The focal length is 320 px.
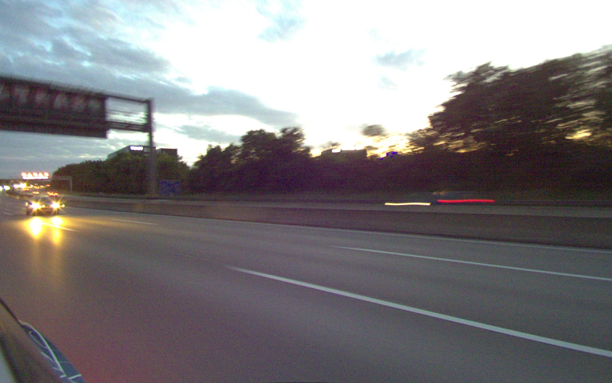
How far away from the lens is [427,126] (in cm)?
3767

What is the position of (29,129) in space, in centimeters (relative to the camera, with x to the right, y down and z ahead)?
(-2061, -449, 2412)

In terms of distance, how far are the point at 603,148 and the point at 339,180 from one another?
2708cm

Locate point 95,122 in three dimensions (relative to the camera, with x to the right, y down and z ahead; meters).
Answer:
(-17.03, -5.49, 26.32)

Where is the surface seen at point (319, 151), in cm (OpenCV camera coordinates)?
(291, -605, 5141)

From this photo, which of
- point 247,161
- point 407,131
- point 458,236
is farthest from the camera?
point 247,161

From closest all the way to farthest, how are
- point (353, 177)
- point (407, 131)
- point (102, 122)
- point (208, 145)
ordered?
point (102, 122) → point (353, 177) → point (407, 131) → point (208, 145)

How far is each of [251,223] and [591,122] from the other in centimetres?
3140

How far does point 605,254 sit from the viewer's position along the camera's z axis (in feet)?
24.8

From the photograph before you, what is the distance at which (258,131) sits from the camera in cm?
5824

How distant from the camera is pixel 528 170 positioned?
1222 inches

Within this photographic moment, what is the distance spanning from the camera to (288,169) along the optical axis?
48.9 meters

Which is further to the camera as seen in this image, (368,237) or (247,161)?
(247,161)

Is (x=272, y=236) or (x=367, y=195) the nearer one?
(x=272, y=236)

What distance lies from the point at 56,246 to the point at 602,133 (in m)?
38.8

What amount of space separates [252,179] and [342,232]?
149 ft

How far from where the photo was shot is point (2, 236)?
40.5 feet

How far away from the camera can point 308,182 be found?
159 feet

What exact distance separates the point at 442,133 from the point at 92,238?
37955 millimetres

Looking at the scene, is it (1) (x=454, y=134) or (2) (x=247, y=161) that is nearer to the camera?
(1) (x=454, y=134)

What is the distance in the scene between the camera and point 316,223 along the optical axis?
14.8 m

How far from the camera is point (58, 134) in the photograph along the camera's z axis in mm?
25487

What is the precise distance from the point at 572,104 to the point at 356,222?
28.6 meters
